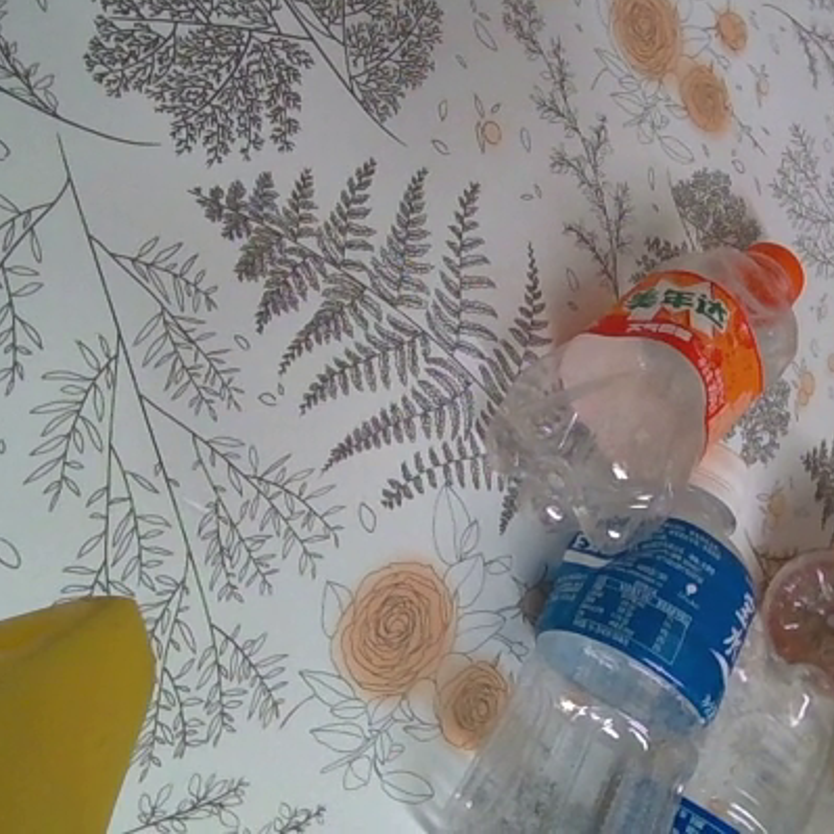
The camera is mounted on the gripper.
- A horizontal line sweeps down the photo from the top edge. Which of the blue-labelled bottle at (634, 636) or the orange-capped bottle at (646, 385) does it touch first?
[A] the blue-labelled bottle
[B] the orange-capped bottle
- B
- Suppose the robot wants the blue-labelled bottle at (634, 636) dead centre in its view. Should it rotate the camera right or left?
[A] right
[B] left
- A
